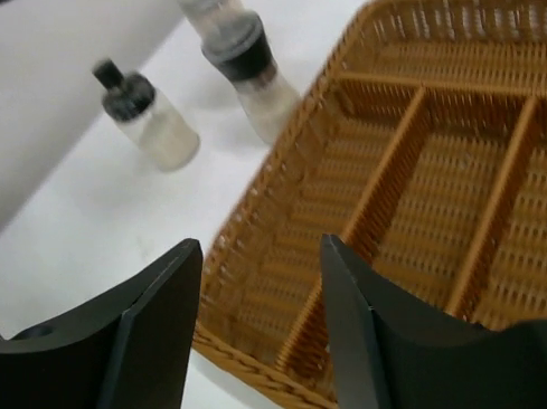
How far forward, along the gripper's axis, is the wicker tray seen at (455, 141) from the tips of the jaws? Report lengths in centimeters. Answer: About 19.7cm along the axis.
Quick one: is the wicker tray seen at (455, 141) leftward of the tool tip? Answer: Nope
